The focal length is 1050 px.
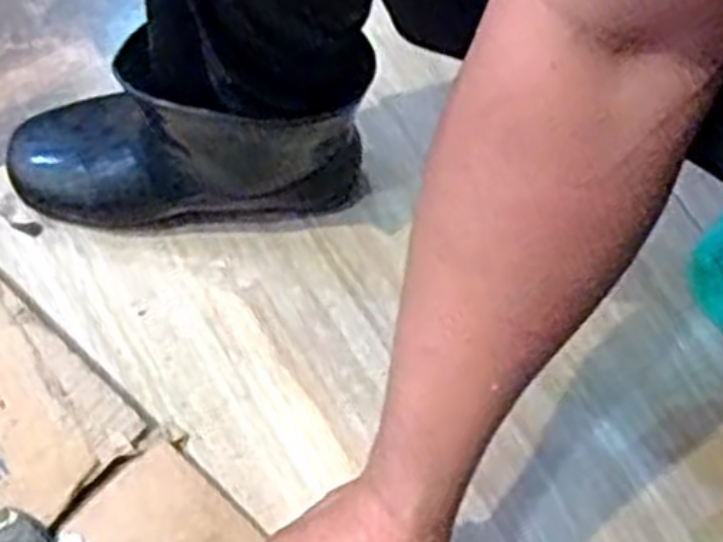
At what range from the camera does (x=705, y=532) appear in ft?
2.263

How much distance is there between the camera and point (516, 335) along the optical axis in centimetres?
41.3

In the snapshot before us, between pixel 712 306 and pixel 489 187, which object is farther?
pixel 712 306

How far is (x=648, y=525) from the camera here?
691mm

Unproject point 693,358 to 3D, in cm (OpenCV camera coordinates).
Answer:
(23.1, 6.1, 72.8)

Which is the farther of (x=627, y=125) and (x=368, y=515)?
(x=368, y=515)

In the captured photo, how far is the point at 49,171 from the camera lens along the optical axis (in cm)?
75.0

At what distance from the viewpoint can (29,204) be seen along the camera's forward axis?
76.1 cm

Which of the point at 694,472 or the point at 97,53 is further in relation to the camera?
the point at 97,53

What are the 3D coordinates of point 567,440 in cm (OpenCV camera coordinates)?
(13.9, 11.5, 70.6)

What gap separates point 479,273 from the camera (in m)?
0.401

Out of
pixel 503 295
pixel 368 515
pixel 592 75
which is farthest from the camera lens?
pixel 368 515

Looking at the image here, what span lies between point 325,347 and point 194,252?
0.399 ft

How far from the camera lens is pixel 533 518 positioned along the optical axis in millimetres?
688

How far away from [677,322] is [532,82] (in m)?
0.422

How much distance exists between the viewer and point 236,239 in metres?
0.766

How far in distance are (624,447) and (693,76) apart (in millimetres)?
397

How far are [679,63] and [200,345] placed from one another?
0.452 meters

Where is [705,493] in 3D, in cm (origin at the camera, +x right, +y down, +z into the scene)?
(23.1, 15.0, 70.0)

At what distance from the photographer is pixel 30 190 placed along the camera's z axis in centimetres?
75.5

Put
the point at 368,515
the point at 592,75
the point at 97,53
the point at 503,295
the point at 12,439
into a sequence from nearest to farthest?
the point at 592,75
the point at 503,295
the point at 368,515
the point at 12,439
the point at 97,53

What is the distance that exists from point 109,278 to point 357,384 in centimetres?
19.4

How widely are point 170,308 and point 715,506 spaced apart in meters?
0.397
